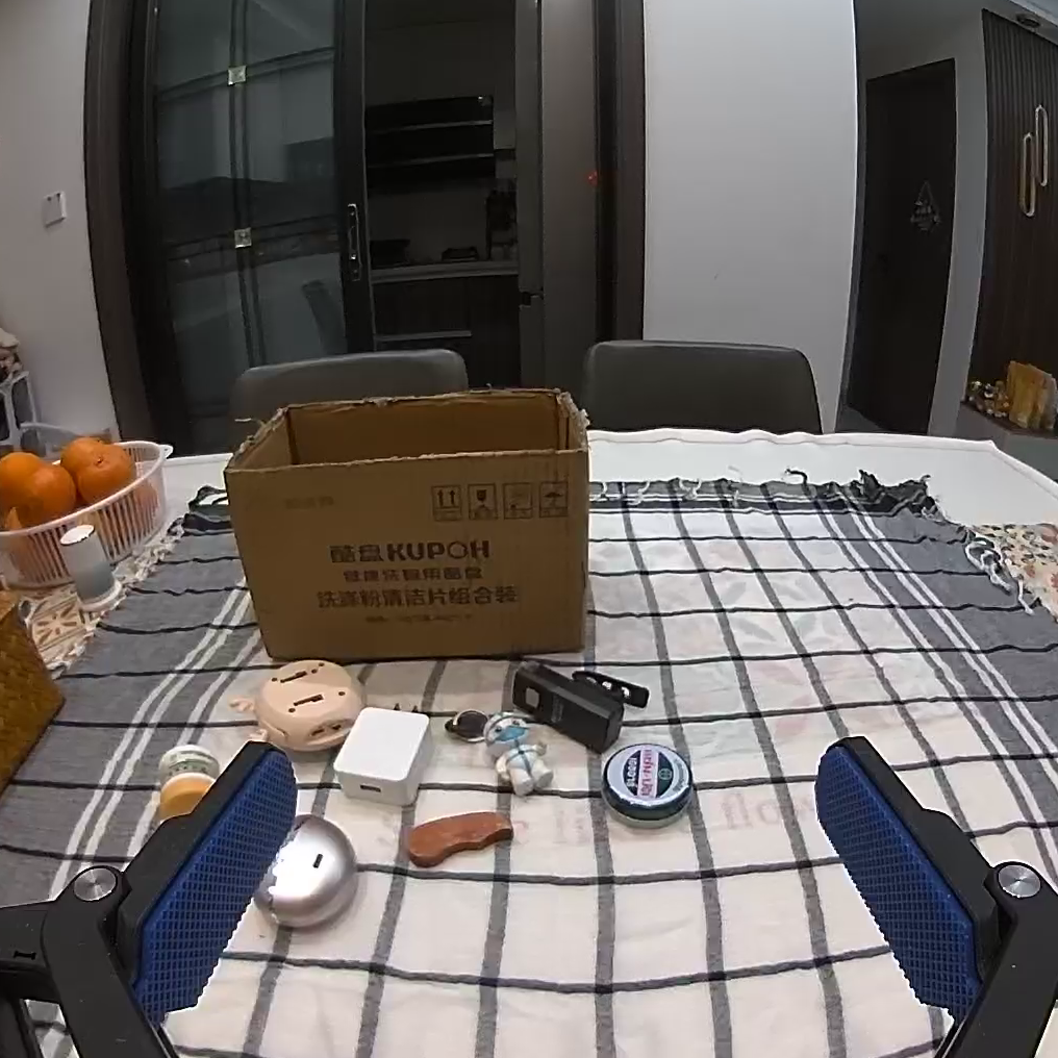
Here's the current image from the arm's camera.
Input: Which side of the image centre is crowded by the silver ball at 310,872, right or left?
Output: left
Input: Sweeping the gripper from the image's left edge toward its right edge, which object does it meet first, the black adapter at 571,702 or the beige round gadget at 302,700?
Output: the beige round gadget
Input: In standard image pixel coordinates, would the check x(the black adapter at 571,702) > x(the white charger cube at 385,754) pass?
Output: yes
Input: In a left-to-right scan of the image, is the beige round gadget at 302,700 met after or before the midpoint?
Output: before
